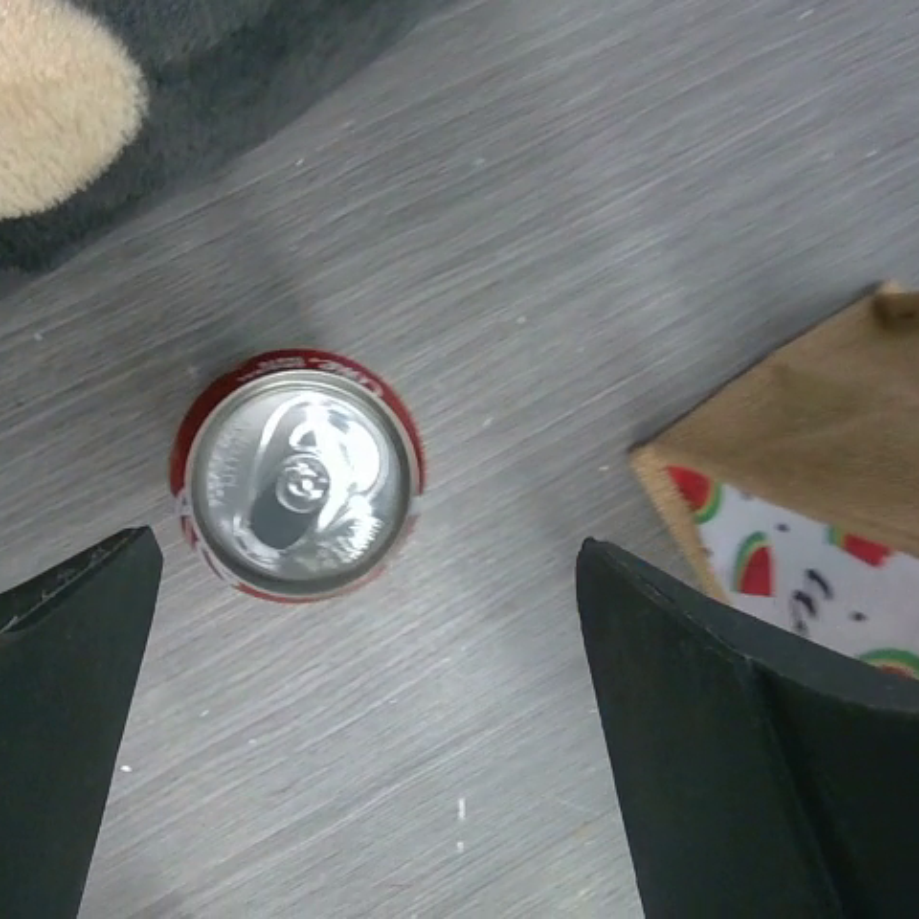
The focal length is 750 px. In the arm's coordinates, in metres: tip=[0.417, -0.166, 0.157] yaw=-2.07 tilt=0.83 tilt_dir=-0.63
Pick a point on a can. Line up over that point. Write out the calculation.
Can: at (297, 450)
Going straight down, the gripper lands at: (349, 527)
Gap right in the image ~ -0.013 m
Gap up in the image ~ 0.018 m
Image right, in the arm's axes = (cos(yaw), sin(yaw)) = (cos(-2.07), sin(-2.07)) = (-0.479, -0.878)
Image up, in the arm's axes = (-sin(yaw), cos(yaw)) = (0.878, -0.479)
Move = gap right * image right + gap up * image up = -0.013 * (-0.479, -0.878) + 0.018 * (0.878, -0.479) = (0.022, 0.003) m
Goal = tip + move = (0.417, -0.166) + (0.022, 0.003) = (0.439, -0.163) m
Distance to move = sqrt(0.022**2 + 0.003**2) = 0.022 m
Lined up before moving (within 0.02 m)? 0.022 >= 0.02, so no
